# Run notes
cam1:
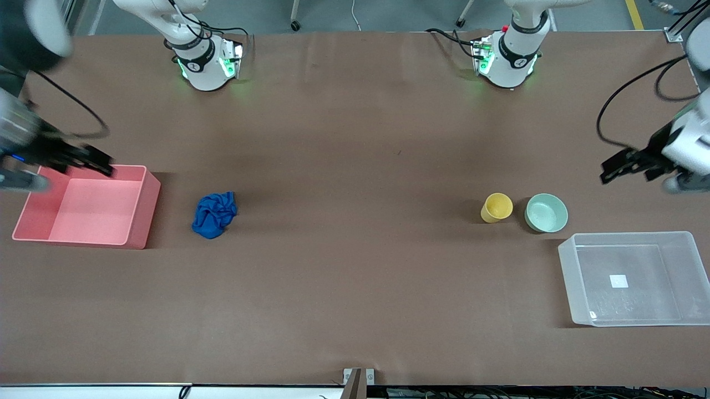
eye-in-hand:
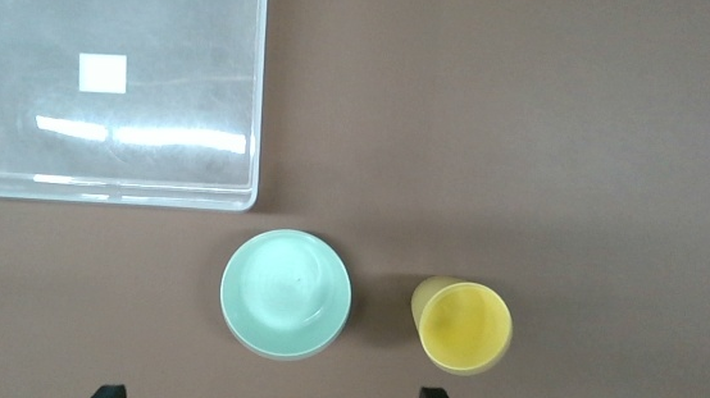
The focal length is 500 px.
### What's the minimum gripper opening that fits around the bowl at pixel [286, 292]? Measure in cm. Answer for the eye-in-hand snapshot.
approximately 12.6cm

